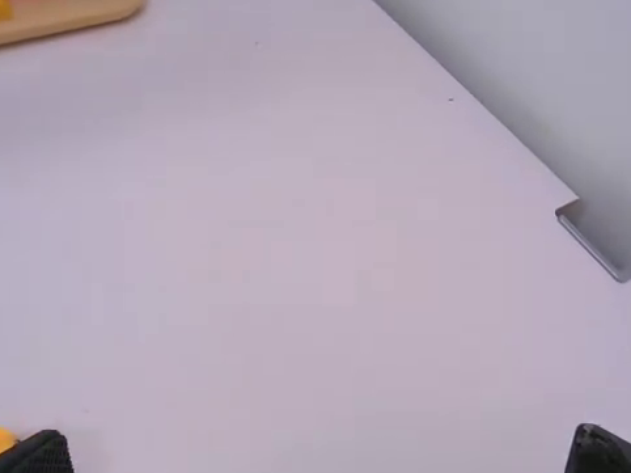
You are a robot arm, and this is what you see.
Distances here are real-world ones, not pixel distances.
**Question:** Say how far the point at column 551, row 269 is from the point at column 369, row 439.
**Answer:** The 3D distance between the point at column 551, row 269 and the point at column 369, row 439 comes to 0.168 m.

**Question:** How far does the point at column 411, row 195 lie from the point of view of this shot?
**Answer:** The point at column 411, row 195 sits 0.356 m from the camera.

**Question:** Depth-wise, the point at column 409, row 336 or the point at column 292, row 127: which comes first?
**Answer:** From the camera's viewpoint, the closer of the point at column 409, row 336 and the point at column 292, row 127 is the point at column 409, row 336.

